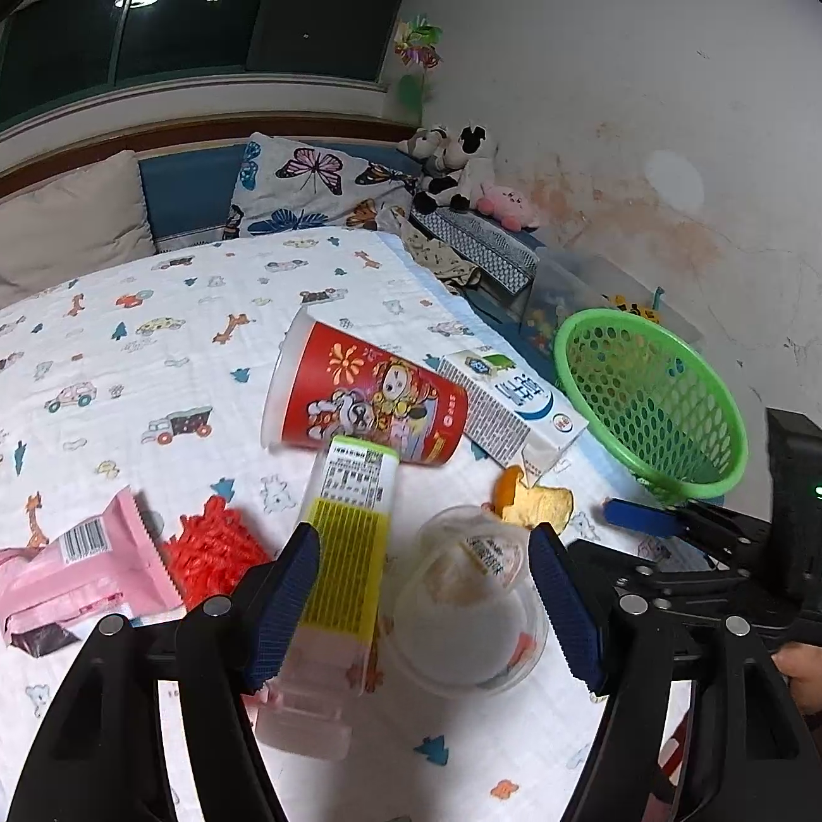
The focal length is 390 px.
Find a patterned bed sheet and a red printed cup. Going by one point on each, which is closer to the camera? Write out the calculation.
Patterned bed sheet: pixel (164, 320), depth ≈ 30.7 cm
Red printed cup: pixel (332, 384), depth ≈ 20.4 cm
Comparison: 20.4 < 30.7
Answer: red printed cup
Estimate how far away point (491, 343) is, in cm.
39.2
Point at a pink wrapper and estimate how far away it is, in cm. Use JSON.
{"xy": [100, 566], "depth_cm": 13.7}
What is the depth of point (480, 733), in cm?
15.5
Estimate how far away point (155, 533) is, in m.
0.184
